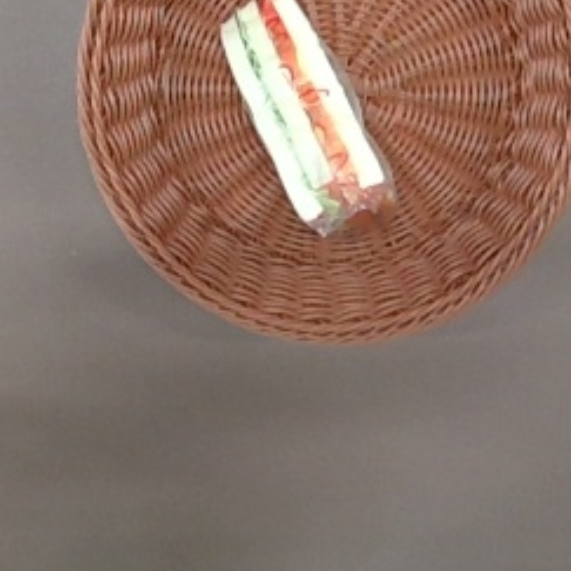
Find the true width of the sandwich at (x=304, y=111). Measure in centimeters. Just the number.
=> 5.3
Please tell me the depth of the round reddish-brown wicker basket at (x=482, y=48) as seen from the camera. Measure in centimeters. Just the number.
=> 54.1
